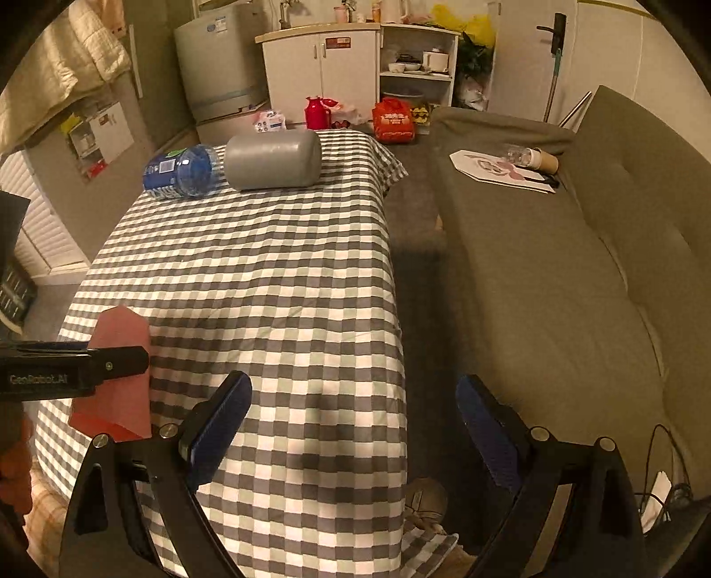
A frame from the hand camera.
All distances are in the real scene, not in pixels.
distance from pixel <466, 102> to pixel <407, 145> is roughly 667 millimeters
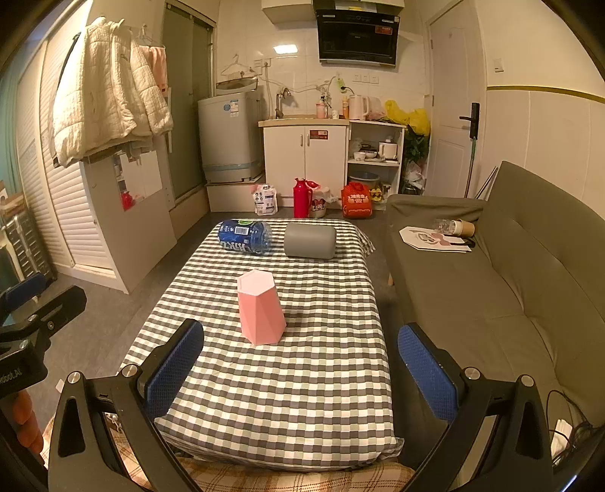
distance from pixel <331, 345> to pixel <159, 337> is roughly 276 millimeters
